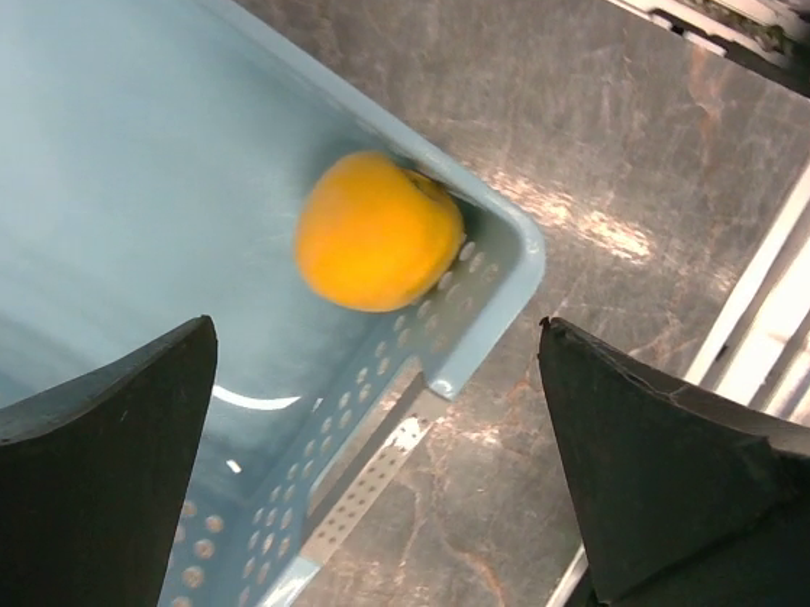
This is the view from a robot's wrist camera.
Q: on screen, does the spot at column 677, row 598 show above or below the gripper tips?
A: below
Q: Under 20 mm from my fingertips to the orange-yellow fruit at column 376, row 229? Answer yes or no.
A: no
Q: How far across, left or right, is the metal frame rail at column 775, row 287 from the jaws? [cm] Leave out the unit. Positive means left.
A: -19.3
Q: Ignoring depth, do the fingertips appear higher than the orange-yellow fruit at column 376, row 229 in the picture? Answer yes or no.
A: no
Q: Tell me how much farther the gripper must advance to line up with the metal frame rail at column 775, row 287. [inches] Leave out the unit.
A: 3.1
